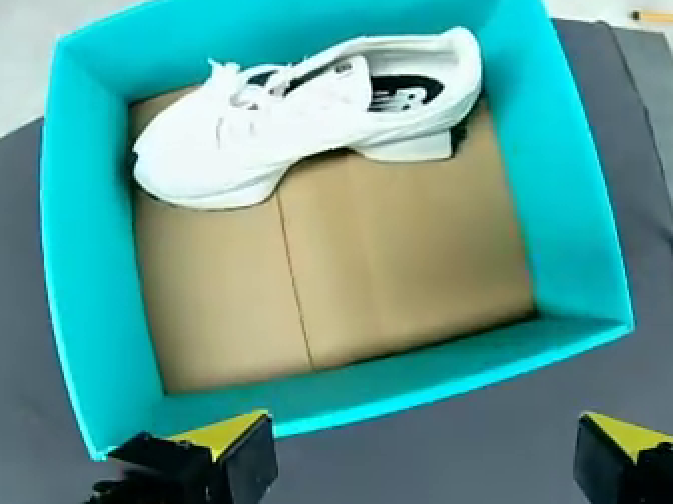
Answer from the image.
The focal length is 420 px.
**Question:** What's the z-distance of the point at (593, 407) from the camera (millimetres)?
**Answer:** The point at (593, 407) sits about 353 millimetres away.

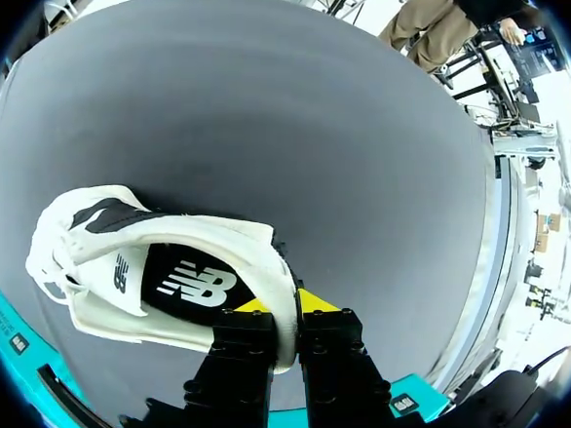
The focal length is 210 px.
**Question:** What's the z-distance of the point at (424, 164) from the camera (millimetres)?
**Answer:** The point at (424, 164) sits about 262 millimetres away.

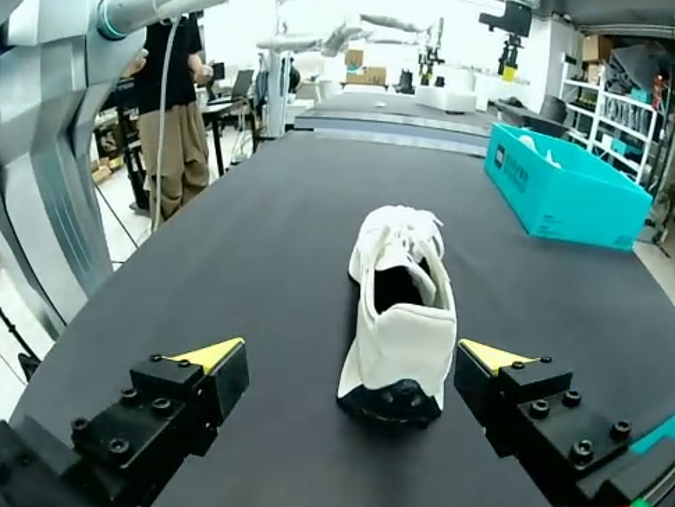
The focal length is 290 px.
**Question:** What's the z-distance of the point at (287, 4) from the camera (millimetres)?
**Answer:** The point at (287, 4) sits about 1564 millimetres away.

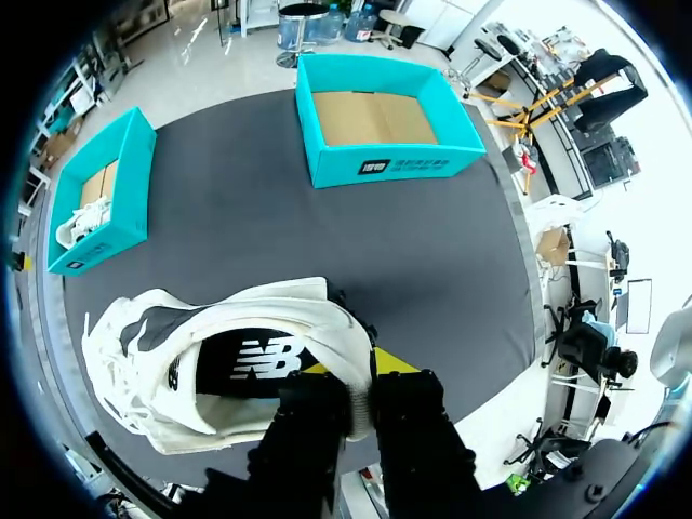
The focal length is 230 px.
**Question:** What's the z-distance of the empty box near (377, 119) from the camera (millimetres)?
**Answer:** The empty box near (377, 119) sits about 496 millimetres away.

